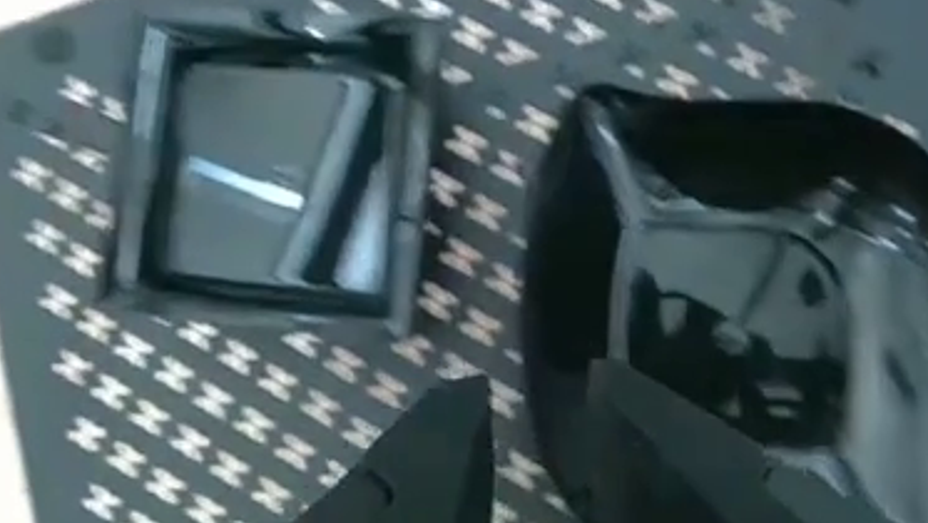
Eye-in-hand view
1. Would you mind estimating how wide the glossy black square mini plate at (284, 103) is in inches?
2.4 inches
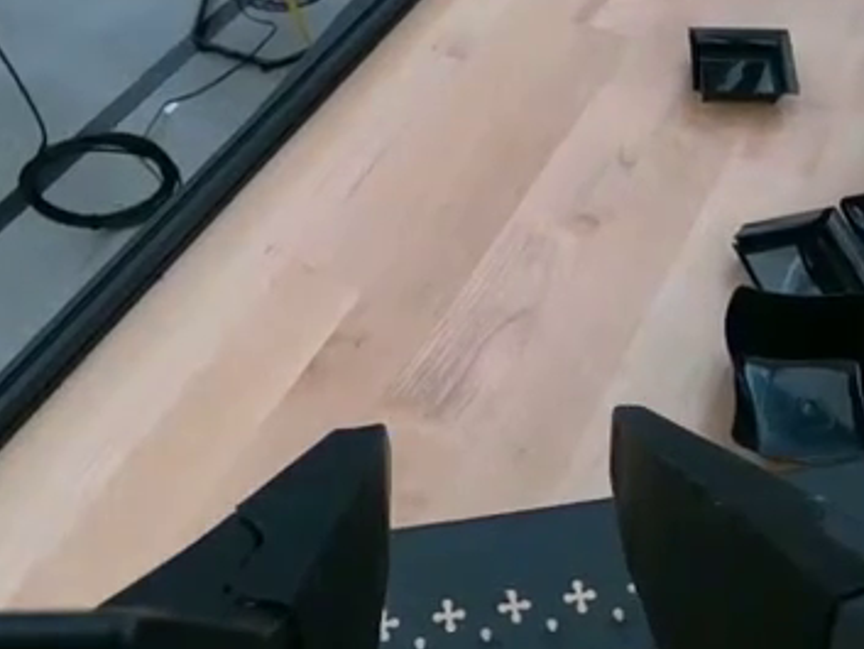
2. Would you mind estimating how wide the stray mini plate at (745, 69) is in inches?
2.4 inches
